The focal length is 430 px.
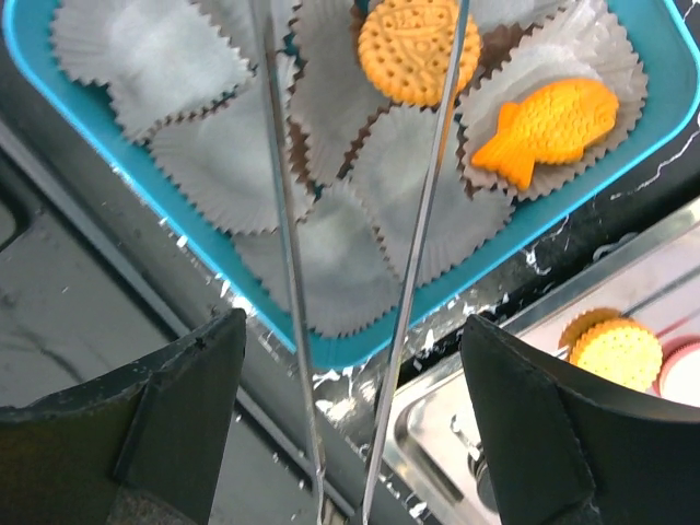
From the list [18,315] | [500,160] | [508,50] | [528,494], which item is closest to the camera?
[528,494]

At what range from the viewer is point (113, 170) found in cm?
23.0

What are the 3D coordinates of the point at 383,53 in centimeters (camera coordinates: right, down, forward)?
(1.1, -8.4, 16.7)

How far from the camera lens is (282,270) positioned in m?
0.20

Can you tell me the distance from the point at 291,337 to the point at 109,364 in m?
0.13

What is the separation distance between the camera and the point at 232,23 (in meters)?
0.17

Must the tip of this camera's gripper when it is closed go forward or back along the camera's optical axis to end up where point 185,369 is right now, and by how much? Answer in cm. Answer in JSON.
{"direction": "back", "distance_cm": 5.0}

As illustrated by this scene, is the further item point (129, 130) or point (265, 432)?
point (265, 432)

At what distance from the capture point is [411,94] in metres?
0.17

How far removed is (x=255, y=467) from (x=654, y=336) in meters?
0.24

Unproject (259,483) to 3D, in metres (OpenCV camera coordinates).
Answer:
(-0.060, 0.138, 0.272)

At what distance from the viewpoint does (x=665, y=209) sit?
21.7 cm

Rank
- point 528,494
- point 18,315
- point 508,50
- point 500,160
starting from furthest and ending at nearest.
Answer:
point 18,315
point 500,160
point 508,50
point 528,494

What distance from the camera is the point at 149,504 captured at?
0.08 metres

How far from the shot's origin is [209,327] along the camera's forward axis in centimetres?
12.7

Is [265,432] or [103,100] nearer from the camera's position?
[103,100]

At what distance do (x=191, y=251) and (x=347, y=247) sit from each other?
0.324 ft

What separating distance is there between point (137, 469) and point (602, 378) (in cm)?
9.3

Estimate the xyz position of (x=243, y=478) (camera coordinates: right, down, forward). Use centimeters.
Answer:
(-7.0, 13.4, 27.0)

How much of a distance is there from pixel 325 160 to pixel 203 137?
53 millimetres

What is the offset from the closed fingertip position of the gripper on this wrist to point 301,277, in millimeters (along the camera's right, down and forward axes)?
(-23, -15, 52)

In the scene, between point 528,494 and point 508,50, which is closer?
point 528,494

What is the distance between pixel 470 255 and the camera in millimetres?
189

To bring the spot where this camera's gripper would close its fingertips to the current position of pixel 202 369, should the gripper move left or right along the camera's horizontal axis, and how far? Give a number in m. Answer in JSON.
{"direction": "left", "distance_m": 0.038}

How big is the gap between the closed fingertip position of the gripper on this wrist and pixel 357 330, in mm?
59

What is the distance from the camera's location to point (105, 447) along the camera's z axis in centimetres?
6.8

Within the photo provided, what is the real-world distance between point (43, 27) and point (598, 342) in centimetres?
28.6
